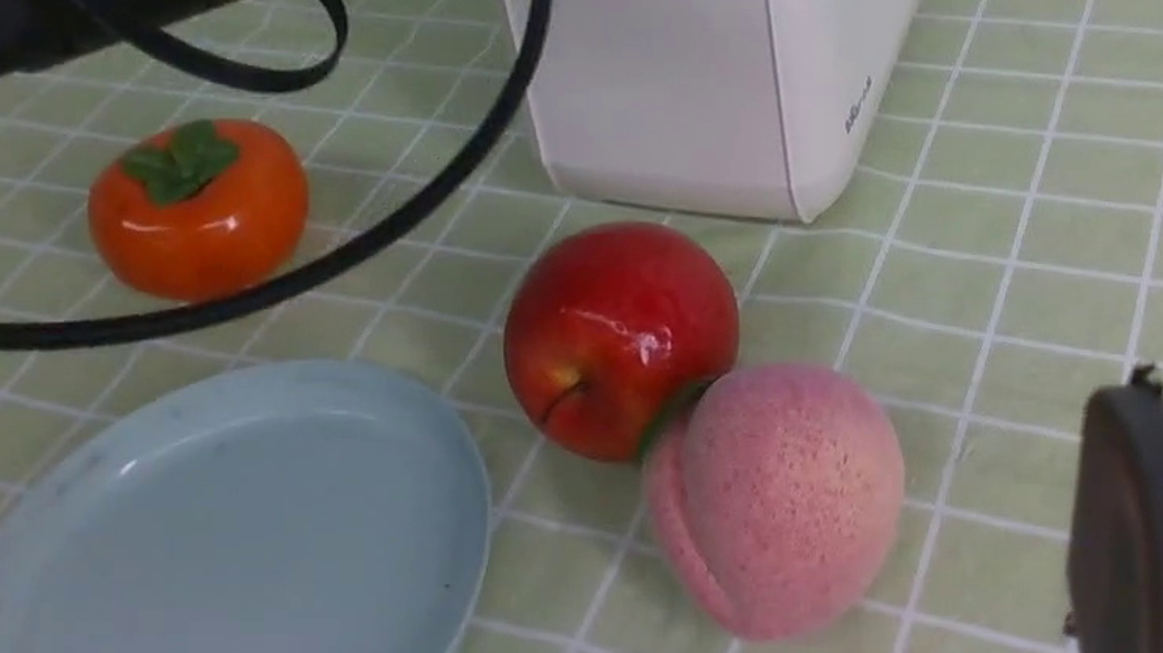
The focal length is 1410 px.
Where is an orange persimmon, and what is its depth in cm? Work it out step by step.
Location: (197, 206)
Opposite edges: (103, 260), (299, 162)
Span in the image = √((299 - 103)² + (260 - 162)²) = 219 px
Actual span ≈ 8.9 cm
Distance from the camera = focal length × actual span / span in the image = 1410 × 8.9 / 219 = 57.3 cm
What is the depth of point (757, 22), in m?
0.486
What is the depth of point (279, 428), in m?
0.543
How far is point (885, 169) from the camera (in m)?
0.601
